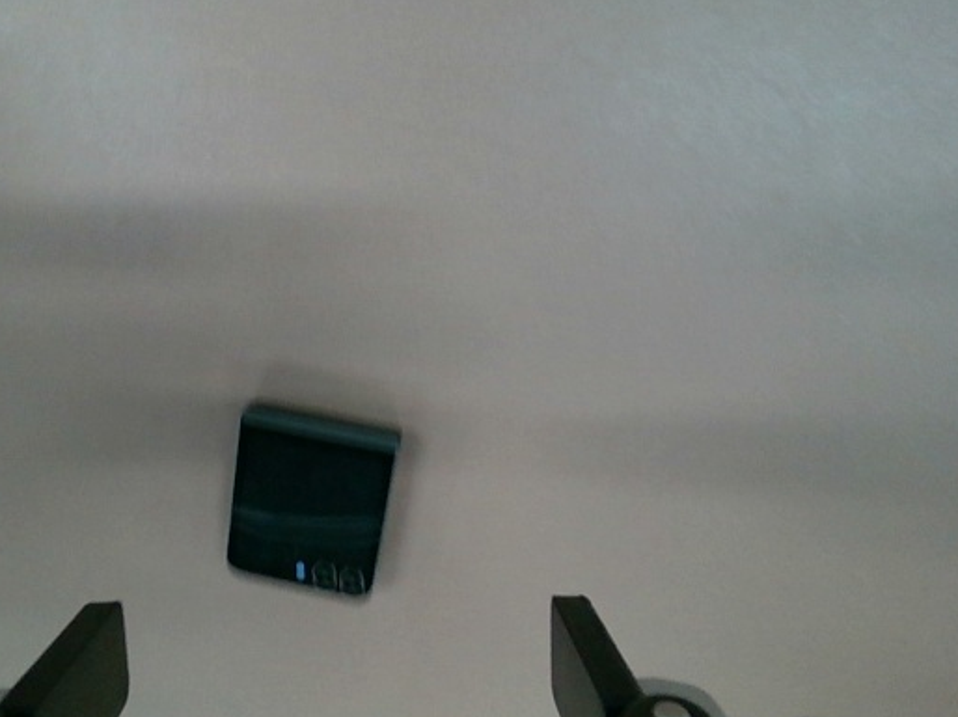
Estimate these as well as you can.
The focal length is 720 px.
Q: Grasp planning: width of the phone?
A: about 6.8 centimeters
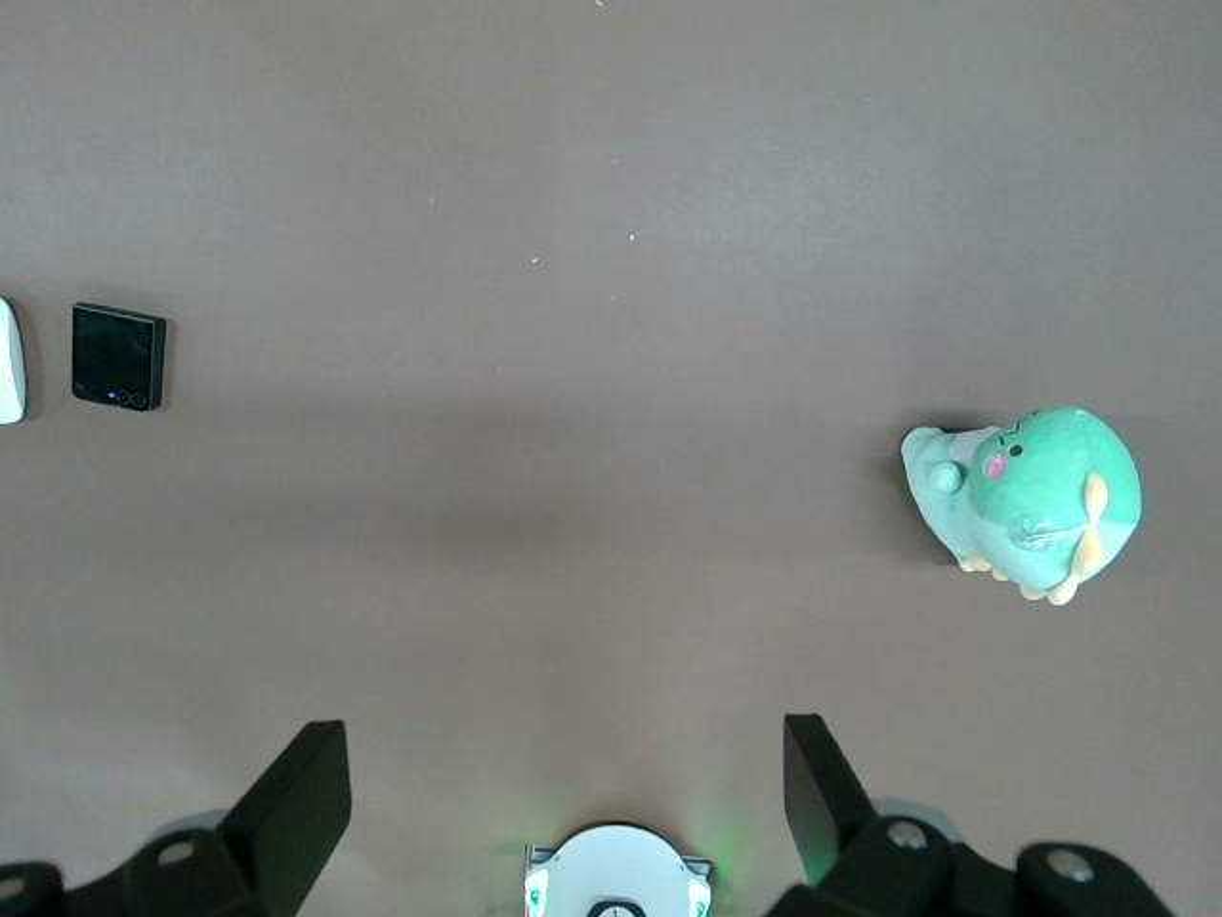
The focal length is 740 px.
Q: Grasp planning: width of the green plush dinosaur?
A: about 16.4 centimeters
